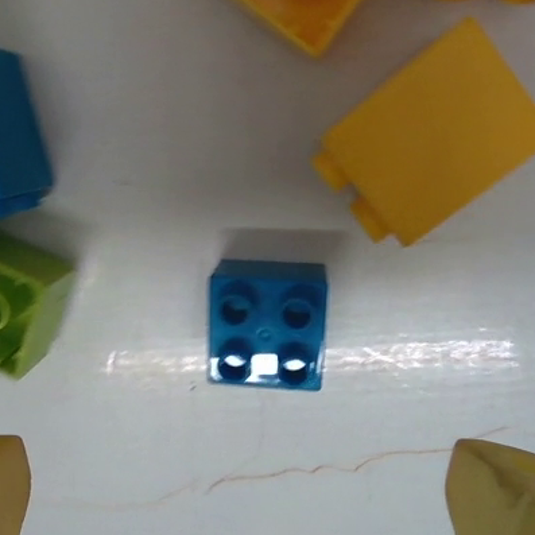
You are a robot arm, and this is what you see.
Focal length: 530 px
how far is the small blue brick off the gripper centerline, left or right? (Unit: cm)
0.7 cm to the right
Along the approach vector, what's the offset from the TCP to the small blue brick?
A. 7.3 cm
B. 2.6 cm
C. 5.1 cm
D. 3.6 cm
C
